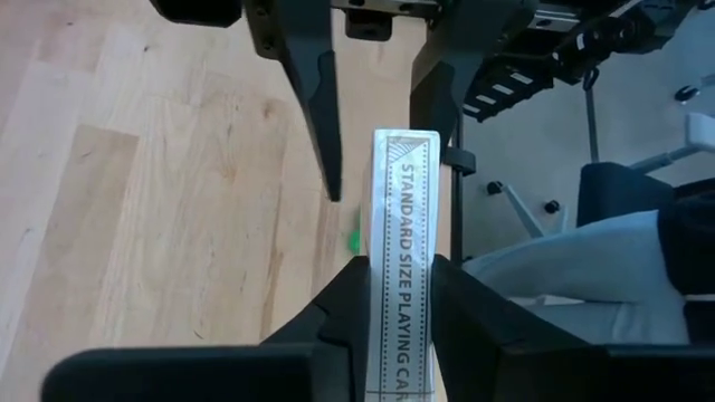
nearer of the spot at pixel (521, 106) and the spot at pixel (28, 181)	the spot at pixel (28, 181)
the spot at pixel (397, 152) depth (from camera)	99mm
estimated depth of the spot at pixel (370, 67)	477mm
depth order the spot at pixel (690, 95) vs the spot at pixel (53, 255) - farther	the spot at pixel (690, 95)
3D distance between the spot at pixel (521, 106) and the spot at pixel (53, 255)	2025mm
